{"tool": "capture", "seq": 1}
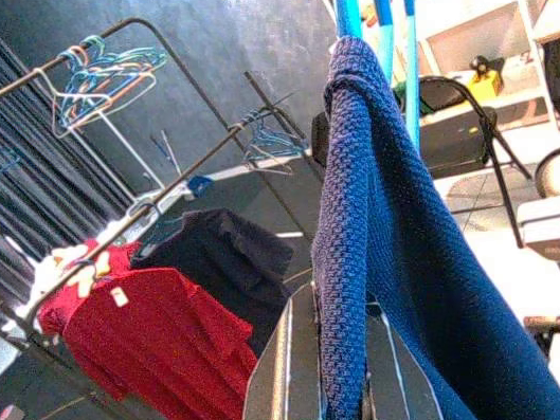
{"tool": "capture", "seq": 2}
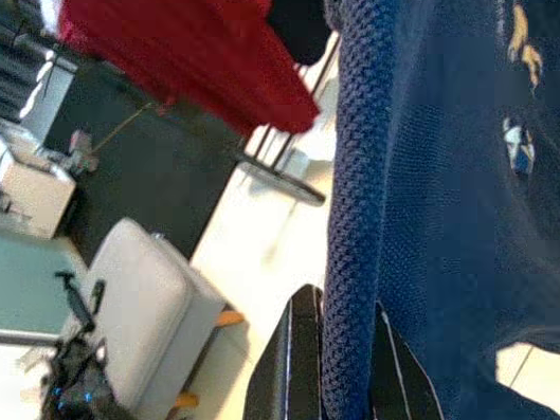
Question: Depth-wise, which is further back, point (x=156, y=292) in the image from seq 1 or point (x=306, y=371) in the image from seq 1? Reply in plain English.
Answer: That's point (x=156, y=292) in the image from seq 1.

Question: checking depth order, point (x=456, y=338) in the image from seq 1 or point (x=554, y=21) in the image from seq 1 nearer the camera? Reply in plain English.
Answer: Point (x=456, y=338) in the image from seq 1 is nearer the lens.

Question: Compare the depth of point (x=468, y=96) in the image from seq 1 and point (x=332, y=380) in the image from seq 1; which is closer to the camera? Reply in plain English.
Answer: Pretty sure it's point (x=332, y=380) in the image from seq 1.

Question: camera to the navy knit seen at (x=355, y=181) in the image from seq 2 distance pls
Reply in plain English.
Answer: Roughly 6.6cm.

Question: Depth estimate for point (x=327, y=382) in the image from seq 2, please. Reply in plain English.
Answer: Close to 6.7cm.

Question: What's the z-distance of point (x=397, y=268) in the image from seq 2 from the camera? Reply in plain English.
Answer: Point (x=397, y=268) in the image from seq 2 sits about 10.3cm away.

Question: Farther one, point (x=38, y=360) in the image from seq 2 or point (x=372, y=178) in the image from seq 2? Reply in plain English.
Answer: point (x=38, y=360) in the image from seq 2

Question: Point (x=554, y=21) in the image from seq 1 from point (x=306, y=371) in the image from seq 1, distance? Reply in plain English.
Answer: Roughly 118.4cm in a straight line.

